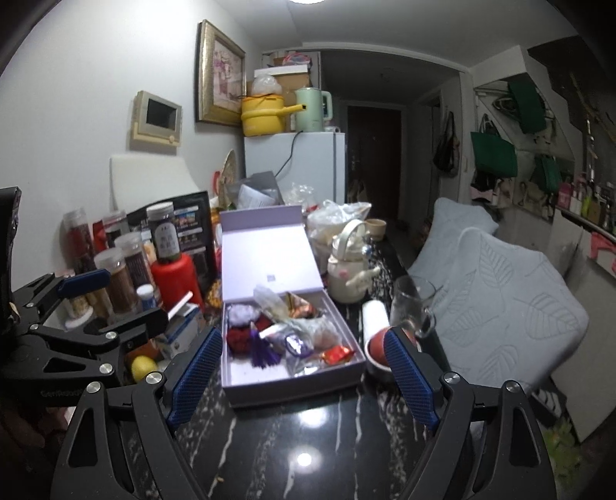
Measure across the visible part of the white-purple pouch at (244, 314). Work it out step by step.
Real span ≈ 6.2 cm
Edges: (227, 315), (260, 314)
Span in pixels = √((260 − 227)² + (315 − 314)²) = 33 px
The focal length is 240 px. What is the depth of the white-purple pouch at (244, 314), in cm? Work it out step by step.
Distance = focal length × real span / span in pixels = 240 × 6.2 / 33 = 45.1 cm
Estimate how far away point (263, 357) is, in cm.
39.5
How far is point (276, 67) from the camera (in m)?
1.008
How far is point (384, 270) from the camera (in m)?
0.717
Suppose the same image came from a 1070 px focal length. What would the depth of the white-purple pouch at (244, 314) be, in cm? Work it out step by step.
Distance = focal length × real span / span in pixels = 1070 × 6.2 / 33 = 201.0 cm
